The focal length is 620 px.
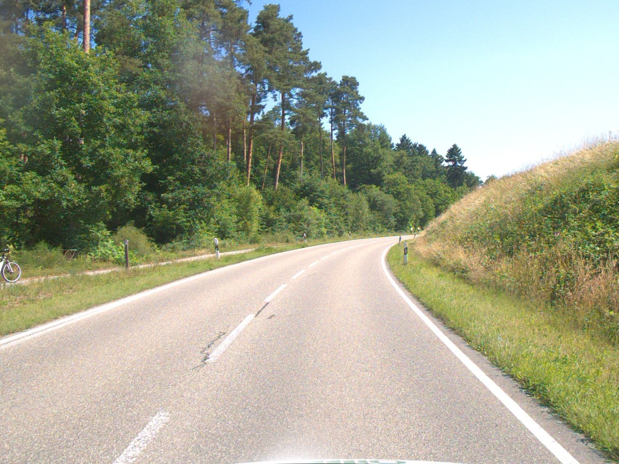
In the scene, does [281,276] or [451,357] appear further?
[281,276]

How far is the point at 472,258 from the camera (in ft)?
64.0

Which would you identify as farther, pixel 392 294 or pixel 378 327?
pixel 392 294

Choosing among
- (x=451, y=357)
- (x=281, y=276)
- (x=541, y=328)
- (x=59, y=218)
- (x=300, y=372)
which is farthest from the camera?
(x=59, y=218)

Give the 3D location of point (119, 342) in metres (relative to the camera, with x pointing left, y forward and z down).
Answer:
(2.46, 8.14, 1.35)

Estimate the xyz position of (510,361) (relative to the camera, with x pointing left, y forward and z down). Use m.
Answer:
(-2.27, 6.99, 1.39)

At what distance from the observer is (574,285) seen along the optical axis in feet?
37.9

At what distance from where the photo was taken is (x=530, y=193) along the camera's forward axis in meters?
22.7

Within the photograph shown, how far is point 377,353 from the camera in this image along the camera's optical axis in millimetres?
7580

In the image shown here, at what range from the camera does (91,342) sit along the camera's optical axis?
26.7ft

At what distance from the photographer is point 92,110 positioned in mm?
29414

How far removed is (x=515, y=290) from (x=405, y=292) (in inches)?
113

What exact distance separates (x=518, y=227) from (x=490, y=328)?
38.2ft

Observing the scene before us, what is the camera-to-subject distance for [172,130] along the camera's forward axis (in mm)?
40276

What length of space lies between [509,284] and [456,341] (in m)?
6.11

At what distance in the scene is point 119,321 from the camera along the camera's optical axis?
9.90 metres

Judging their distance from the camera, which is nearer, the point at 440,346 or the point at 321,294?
the point at 440,346

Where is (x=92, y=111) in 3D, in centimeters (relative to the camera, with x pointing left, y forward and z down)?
(978, 2841, -517)

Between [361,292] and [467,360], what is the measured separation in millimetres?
7635

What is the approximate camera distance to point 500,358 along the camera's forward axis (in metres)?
7.32

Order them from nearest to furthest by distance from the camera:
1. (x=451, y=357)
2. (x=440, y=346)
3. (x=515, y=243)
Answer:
(x=451, y=357), (x=440, y=346), (x=515, y=243)

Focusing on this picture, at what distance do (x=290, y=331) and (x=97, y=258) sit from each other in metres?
23.8

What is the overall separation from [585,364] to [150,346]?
16.6 feet
